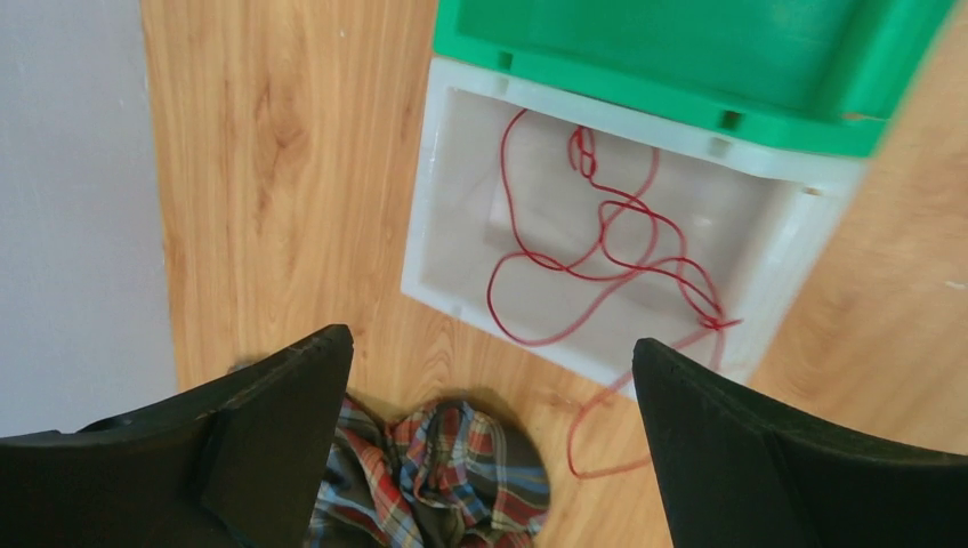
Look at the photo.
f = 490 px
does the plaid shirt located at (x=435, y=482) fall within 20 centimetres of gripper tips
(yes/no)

no

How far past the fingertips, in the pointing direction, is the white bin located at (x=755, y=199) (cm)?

Looks like 10.8 centimetres.

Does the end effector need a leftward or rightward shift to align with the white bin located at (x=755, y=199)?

My answer: right.

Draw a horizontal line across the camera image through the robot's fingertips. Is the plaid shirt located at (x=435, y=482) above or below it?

The plaid shirt located at (x=435, y=482) appears below the robot's fingertips in the camera image.

